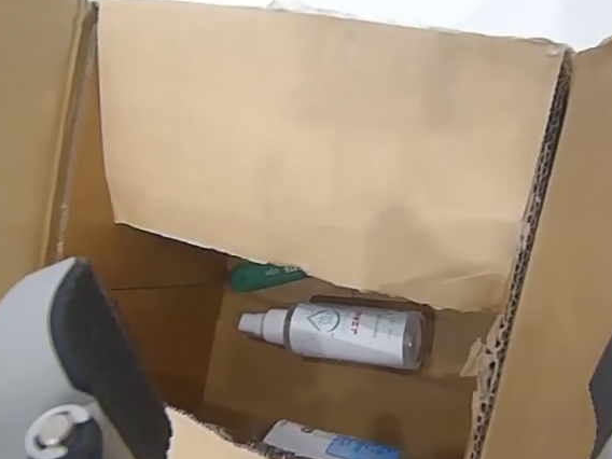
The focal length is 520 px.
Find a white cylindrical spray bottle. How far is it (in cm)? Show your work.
Location: (346, 334)
Edges: (329, 361), (335, 303)
Span in pixels = sqrt((335 - 329)**2 + (361 - 303)**2) = 58 px
Physical span ~ 4.0 cm
Depth = focal length * physical span / span in pixels = 520 * 4.0 / 58 = 35.9 cm
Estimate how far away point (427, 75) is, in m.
0.204
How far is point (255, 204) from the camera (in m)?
0.248
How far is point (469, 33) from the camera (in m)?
0.201
